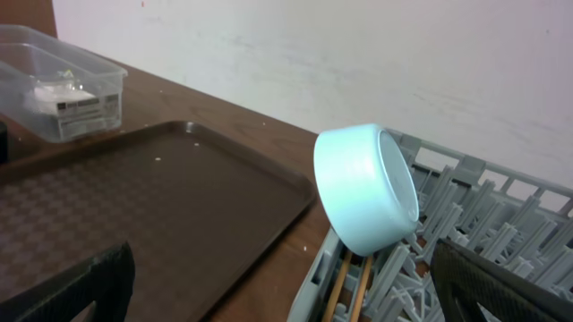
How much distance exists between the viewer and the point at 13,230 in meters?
0.282

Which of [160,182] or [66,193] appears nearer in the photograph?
[66,193]

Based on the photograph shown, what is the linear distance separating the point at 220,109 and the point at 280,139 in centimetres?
17.5

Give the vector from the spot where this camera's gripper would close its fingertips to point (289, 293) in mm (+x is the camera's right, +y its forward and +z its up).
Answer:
(6, 192, -98)

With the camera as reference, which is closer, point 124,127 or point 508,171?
point 508,171

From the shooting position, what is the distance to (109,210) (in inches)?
12.94

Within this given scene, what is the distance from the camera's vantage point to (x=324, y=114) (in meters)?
0.628

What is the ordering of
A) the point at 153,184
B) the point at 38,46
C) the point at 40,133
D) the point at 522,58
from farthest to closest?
the point at 38,46 → the point at 522,58 → the point at 40,133 → the point at 153,184

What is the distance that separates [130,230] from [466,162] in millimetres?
464

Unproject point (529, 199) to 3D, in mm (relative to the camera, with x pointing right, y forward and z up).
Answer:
(352, 412, -58)

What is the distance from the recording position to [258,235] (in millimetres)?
344

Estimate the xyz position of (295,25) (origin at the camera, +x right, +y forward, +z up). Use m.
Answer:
(0.023, 0.586, 0.271)

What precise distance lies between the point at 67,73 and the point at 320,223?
1.681ft

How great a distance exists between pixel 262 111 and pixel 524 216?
52.0 centimetres

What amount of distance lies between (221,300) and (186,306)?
0.030 meters

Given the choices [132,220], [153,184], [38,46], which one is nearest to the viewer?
[132,220]

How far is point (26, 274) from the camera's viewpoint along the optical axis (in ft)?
0.811

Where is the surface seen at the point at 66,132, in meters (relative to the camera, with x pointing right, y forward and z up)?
(-0.315, 0.418, 0.039)

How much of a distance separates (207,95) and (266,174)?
14.00 inches

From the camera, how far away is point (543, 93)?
468 mm

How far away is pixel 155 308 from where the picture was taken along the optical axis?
9.65 inches

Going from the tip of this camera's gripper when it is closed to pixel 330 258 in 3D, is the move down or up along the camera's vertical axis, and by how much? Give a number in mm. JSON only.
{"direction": "down", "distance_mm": 37}

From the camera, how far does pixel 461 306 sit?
0.085 metres

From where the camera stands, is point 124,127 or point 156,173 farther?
point 124,127

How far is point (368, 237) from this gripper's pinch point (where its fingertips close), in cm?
14.4

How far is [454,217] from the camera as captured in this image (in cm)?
31.4

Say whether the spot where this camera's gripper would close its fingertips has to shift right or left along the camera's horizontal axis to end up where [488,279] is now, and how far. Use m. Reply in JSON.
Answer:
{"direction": "right", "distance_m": 0.051}
